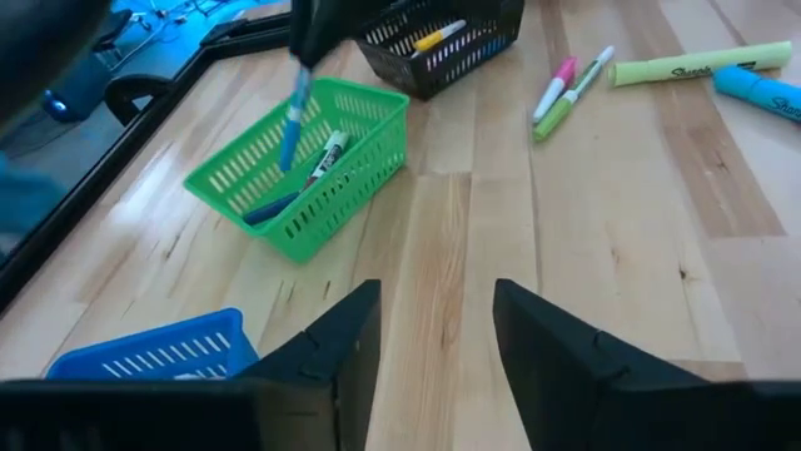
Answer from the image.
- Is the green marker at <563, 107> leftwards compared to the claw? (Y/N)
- N.
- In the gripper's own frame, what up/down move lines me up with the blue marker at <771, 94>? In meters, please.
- Up 0.048 m.
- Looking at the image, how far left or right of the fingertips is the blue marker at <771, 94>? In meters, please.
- Right 0.238 m.
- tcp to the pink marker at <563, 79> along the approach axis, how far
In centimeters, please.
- 26.9 cm.
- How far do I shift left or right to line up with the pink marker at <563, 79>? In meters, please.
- Right 0.125 m.
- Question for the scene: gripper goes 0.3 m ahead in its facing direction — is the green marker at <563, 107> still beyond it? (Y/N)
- N.
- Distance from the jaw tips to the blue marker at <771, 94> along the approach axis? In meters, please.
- 0.190 m.
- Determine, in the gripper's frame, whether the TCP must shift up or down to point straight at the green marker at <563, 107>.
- Up.
